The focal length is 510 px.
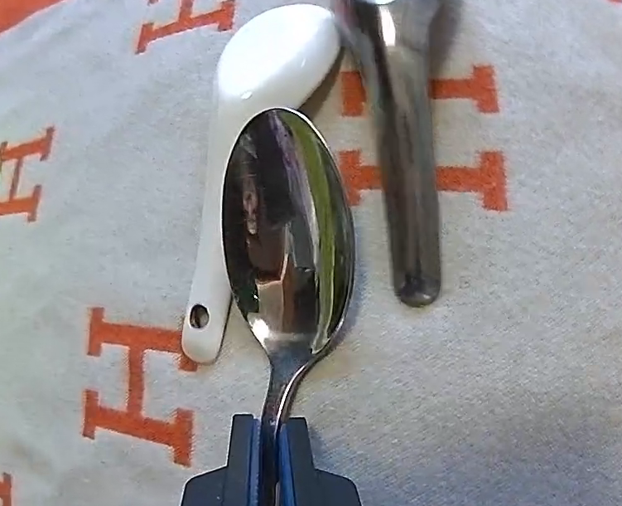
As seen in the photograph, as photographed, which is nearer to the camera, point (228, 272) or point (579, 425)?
point (579, 425)

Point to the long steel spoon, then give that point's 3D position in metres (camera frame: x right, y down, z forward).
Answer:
(291, 231), at (-0.005, -0.005, 0.120)

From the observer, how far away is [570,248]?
0.107 meters

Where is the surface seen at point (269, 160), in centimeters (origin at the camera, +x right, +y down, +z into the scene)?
(-1.0, -2.3, 12.4)

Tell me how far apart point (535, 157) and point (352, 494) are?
8.8 centimetres

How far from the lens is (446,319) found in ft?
0.372

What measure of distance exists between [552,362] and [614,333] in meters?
0.017

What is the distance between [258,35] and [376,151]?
49 mm

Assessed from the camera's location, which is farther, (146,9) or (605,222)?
(146,9)

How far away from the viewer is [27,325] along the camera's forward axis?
0.541ft

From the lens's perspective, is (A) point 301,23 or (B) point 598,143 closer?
(B) point 598,143

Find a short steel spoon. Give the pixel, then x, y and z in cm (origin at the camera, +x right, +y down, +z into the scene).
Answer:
(399, 90), at (2.2, -3.9, 11.7)

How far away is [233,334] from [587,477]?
0.095 metres

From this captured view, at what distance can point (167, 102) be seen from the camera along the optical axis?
6.48 inches

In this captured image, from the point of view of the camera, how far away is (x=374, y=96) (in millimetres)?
121

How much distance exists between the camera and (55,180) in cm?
17.8

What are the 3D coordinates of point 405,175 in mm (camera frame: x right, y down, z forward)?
(22, -18, 116)

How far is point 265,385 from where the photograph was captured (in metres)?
0.124

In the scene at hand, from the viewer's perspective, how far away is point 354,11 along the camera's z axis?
0.406ft

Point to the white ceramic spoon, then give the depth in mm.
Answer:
[258, 90], 132 mm
